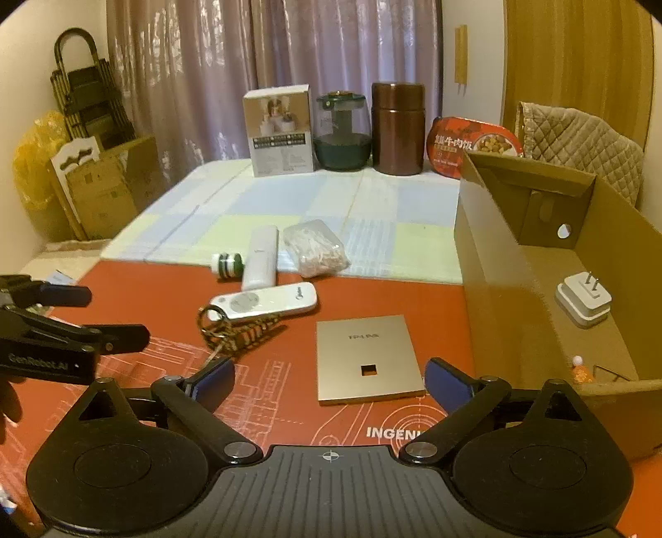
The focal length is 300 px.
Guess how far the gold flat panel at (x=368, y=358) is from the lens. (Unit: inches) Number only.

10

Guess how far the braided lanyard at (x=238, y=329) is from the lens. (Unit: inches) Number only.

11

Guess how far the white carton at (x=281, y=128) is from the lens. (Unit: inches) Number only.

22

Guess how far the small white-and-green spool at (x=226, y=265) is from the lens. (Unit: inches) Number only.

14

